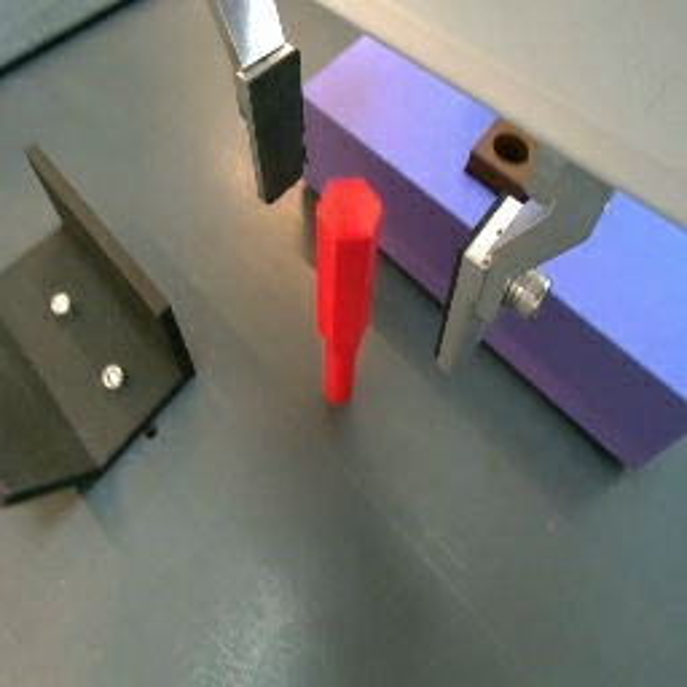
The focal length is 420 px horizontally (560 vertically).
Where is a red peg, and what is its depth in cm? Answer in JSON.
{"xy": [350, 213], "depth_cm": 14.0}
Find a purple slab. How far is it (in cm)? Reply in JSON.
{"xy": [607, 347], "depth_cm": 18.0}
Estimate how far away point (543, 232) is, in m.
0.10
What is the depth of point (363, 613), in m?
0.18
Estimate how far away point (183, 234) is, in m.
0.26
